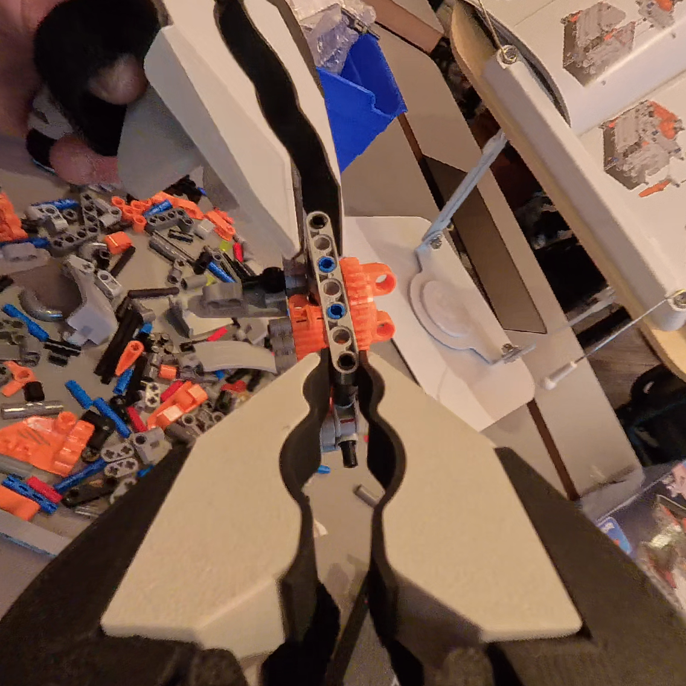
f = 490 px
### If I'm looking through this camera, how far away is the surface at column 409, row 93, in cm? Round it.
Depth: 72 cm.

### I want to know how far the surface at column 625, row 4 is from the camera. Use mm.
Roughly 327 mm.

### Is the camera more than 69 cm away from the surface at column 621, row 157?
no

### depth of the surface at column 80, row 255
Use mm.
Estimated at 285 mm.

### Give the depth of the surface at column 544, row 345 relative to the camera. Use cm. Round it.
Roughly 57 cm.

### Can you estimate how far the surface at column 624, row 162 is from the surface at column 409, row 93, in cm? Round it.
Estimated: 46 cm.

